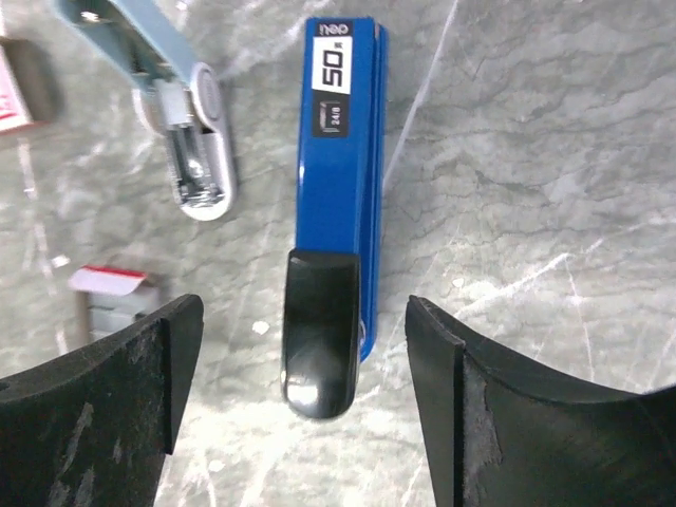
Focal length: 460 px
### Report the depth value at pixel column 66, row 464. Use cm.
6.9 centimeters

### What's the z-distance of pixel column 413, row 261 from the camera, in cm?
20.9 centimeters

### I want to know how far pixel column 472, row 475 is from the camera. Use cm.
8.5 centimeters

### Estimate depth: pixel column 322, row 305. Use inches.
6.3 inches

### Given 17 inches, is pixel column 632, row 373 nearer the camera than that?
Yep

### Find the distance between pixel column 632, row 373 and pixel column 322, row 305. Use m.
0.151 meters

